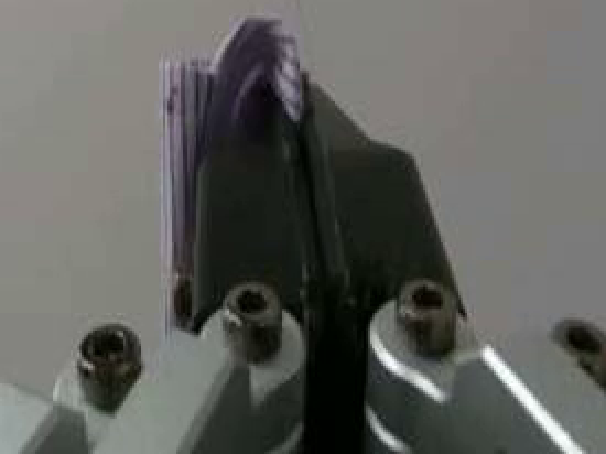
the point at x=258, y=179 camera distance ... 0.124 meters
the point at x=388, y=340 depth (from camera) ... 0.100 meters
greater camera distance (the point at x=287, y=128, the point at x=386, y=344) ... the point at x=287, y=128
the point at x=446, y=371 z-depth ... 0.096 meters
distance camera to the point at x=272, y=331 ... 0.095 meters
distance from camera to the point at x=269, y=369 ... 0.094 meters
